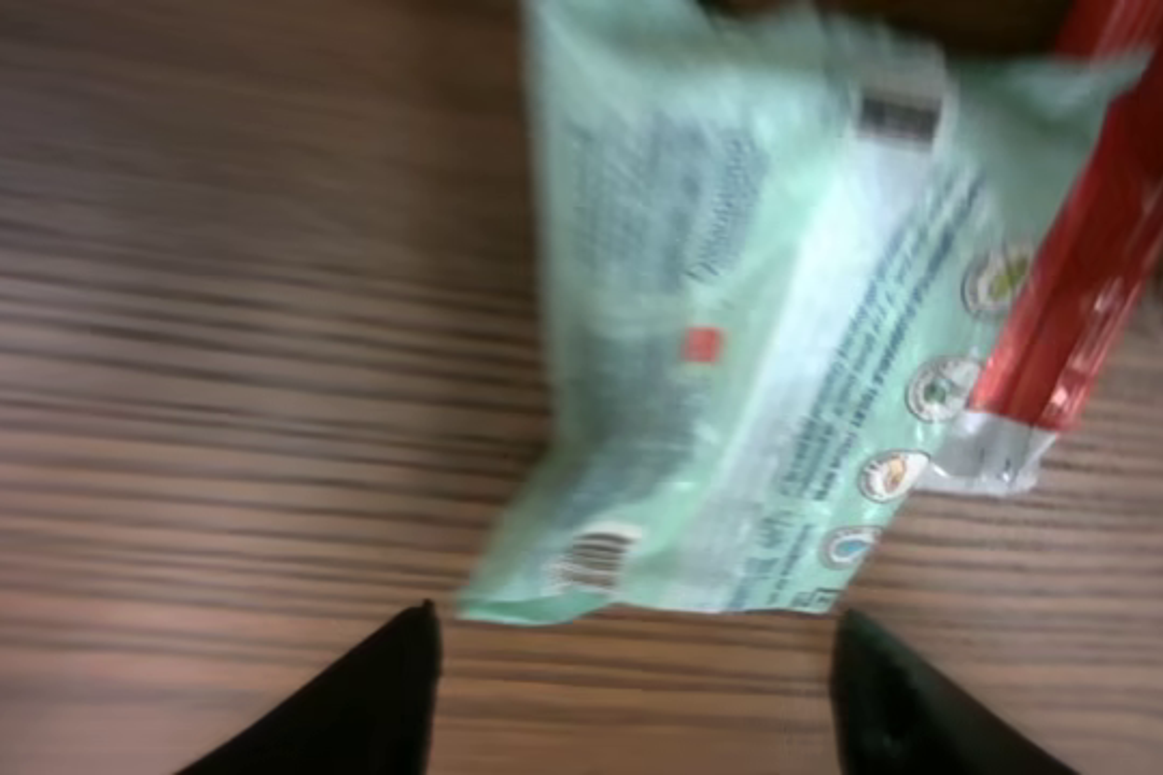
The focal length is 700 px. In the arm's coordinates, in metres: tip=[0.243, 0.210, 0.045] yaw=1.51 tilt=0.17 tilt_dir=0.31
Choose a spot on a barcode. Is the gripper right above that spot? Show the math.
Barcode: at (897, 117)
Spot straight below the gripper: (624, 495)
Gap right in the picture ~ 0.032 m
Gap up in the picture ~ 0.063 m
Picture right, in the arm's axes = (cos(yaw), sin(yaw)) = (cos(1.51), sin(1.51)) = (0.061, 0.998)
Picture up, in the arm's axes = (-sin(yaw), cos(yaw)) = (-0.998, 0.061)
Move = gap right * picture right + gap up * picture up = 0.032 * (0.061, 0.998) + 0.063 * (-0.998, 0.061) = (-0.061, 0.036) m
Goal = tip + move = (0.243, 0.210) + (-0.061, 0.036) = (0.182, 0.246) m
Length of the move = sqrt((-0.061)**2 + 0.036**2) = 0.071 m
Lined up (within 0.02 m)? 0.071 >= 0.02, so no
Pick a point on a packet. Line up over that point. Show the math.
Packet: at (806, 175)
Spot straight below the gripper: (624, 495)
Gap right in the picture ~ 0.022 m
Gap up in the picture ~ 0.056 m
Picture right, in the arm's axes = (cos(yaw), sin(yaw)) = (cos(1.51), sin(1.51)) = (0.061, 0.998)
Picture up, in the arm's axes = (-sin(yaw), cos(yaw)) = (-0.998, 0.061)
Move = gap right * picture right + gap up * picture up = 0.022 * (0.061, 0.998) + 0.056 * (-0.998, 0.061) = (-0.055, 0.025) m
Goal = tip + move = (0.243, 0.210) + (-0.055, 0.025) = (0.188, 0.235) m
Length of the move = sqrt((-0.055)**2 + 0.025**2) = 0.060 m
Lined up before moving (within 0.02 m)? 0.060 >= 0.02, so no
